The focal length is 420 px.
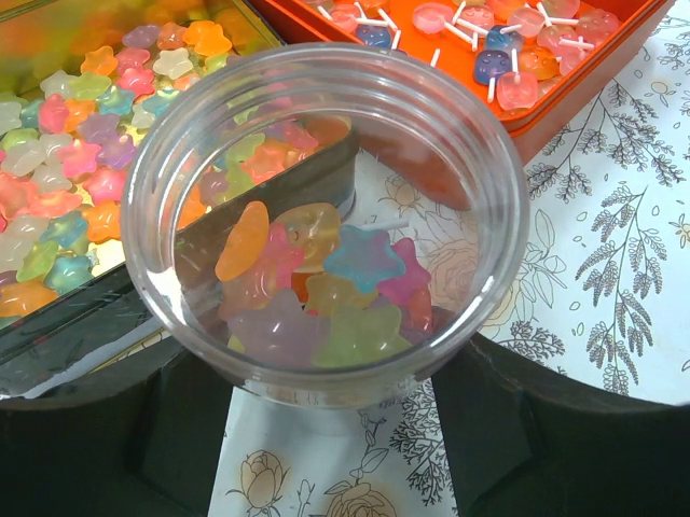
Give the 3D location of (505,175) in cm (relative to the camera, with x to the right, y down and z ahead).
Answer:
(2.9, -1.5, 7.2)

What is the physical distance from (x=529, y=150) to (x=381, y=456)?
0.15 metres

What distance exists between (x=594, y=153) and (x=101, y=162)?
0.25 meters

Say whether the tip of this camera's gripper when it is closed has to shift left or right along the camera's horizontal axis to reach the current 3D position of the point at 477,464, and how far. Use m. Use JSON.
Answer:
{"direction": "right", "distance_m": 0.033}

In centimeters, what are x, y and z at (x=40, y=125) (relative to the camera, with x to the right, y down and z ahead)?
(-15.4, -7.1, 21.7)

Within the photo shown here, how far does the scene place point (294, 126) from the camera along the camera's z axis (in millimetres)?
99

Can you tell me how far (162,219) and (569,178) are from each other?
8.03 inches

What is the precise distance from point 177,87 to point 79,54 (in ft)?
0.20

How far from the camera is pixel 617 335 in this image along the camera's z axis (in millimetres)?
178

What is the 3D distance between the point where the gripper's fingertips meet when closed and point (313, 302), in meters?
0.04

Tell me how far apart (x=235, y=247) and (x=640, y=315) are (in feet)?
0.58

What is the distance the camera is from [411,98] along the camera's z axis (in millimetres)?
85

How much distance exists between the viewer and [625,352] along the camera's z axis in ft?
0.57

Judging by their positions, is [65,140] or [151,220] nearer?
[151,220]

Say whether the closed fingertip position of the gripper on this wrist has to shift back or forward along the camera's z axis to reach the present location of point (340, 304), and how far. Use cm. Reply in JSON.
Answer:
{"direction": "back", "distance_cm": 4.2}

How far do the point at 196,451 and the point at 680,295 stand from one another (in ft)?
0.68

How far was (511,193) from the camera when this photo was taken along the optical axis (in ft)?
0.23

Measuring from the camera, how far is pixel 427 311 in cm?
10.5

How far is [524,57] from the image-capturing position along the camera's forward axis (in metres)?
0.24

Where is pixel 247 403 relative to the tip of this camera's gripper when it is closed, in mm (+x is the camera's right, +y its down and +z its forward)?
(-34, 38, 19)

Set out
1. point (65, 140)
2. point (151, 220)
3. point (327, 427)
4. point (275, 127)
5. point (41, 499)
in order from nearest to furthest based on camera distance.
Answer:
point (41, 499), point (151, 220), point (275, 127), point (327, 427), point (65, 140)

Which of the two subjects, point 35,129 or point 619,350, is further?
point 35,129

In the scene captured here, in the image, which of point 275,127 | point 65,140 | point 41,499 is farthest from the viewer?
point 65,140

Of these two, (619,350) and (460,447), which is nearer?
(460,447)

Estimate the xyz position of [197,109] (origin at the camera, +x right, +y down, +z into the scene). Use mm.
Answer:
(-26, -29, 80)

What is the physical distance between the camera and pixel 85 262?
187mm

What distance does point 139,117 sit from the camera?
0.718 feet
